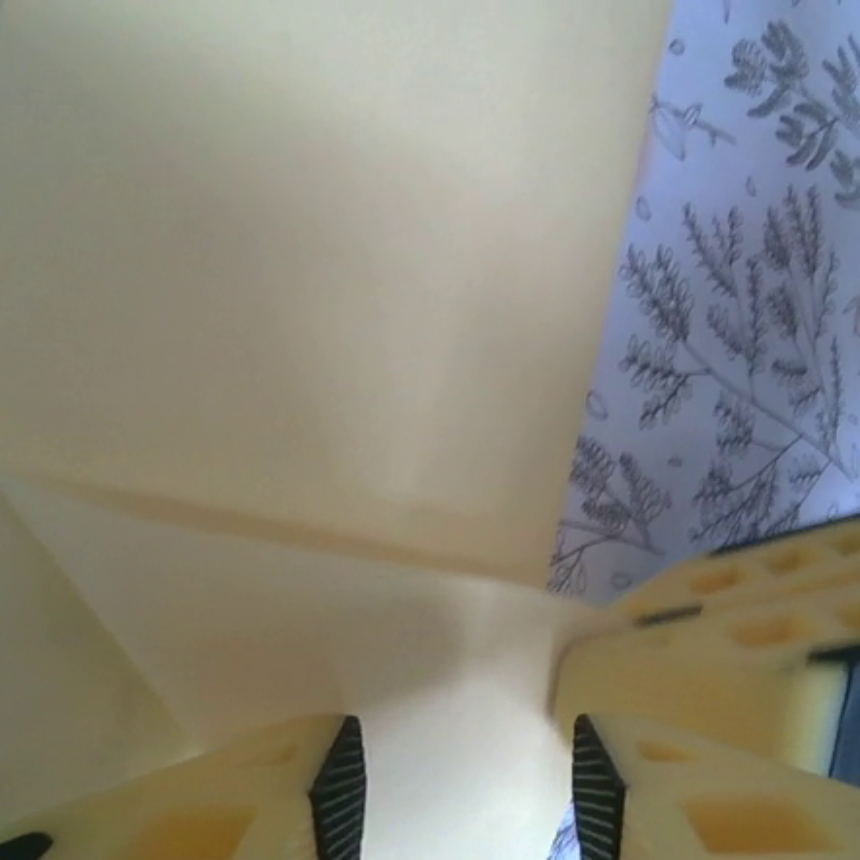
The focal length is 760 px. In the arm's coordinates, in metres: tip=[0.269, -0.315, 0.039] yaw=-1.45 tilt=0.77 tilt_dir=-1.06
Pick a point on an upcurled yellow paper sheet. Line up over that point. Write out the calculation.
Upcurled yellow paper sheet: at (277, 253)
Spot straight below the gripper: (352, 677)
Error right in the picture ≈ -0.009 m
Error up in the picture ≈ 0.060 m
Picture right, in the arm's axes = (cos(yaw), sin(yaw)) = (cos(-1.45), sin(-1.45)) = (0.121, -0.993)
Picture up, in the arm's axes = (-sin(yaw), cos(yaw)) = (0.993, 0.121)
Move = error right × picture right + error up × picture up = -0.009 × (0.121, -0.993) + 0.060 × (0.993, 0.121) = (0.058, 0.016) m
Target = tip + move = (0.269, -0.315) + (0.058, 0.016) = (0.327, -0.299) m
Length of the move = √(0.058² + 0.016²) = 0.060 m
Lined up before the move (within 0.02 m)? 0.060 ≥ 0.02, so no
